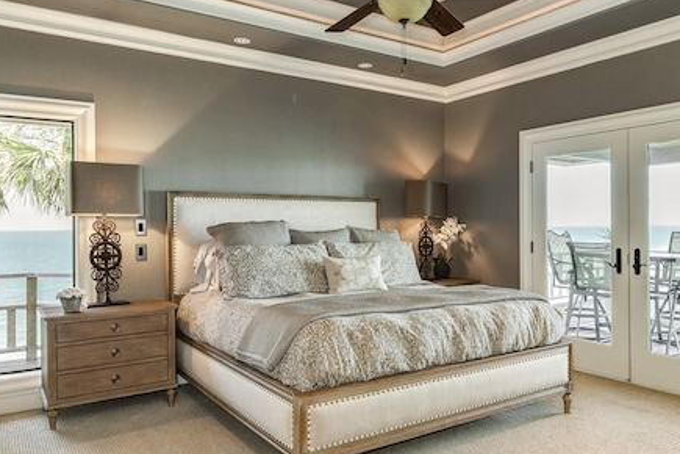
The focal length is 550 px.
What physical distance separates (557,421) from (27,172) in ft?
13.3

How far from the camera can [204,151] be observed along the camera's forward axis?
460 centimetres

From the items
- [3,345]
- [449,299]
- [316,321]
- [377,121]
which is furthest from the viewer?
[377,121]

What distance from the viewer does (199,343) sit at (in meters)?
3.83

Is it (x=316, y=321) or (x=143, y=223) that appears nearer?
(x=316, y=321)

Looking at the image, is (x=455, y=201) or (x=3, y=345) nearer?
(x=3, y=345)

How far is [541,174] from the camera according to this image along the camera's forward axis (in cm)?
506

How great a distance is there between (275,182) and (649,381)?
136 inches

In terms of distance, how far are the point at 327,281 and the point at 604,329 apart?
2.42m

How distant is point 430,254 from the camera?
19.1ft

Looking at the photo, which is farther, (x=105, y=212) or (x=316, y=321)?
(x=105, y=212)

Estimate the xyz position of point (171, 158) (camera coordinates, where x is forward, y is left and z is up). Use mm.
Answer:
(4454, 1344, 542)

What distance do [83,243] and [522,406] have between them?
3.30m

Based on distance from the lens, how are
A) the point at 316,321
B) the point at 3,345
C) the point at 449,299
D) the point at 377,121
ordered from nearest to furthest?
the point at 316,321
the point at 449,299
the point at 3,345
the point at 377,121

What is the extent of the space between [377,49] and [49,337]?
3.35m

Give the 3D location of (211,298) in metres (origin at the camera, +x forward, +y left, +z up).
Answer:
(3.90, 0.89, -0.50)

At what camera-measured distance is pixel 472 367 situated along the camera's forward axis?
3.20 metres

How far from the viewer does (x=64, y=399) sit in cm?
354

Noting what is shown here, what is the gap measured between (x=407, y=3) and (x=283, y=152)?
2.46m

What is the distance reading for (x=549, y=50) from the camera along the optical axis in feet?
15.5

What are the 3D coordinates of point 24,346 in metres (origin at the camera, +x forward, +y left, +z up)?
(4.19, 2.35, -0.89)

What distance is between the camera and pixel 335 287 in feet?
13.0

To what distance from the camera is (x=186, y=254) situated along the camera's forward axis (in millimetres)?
4445
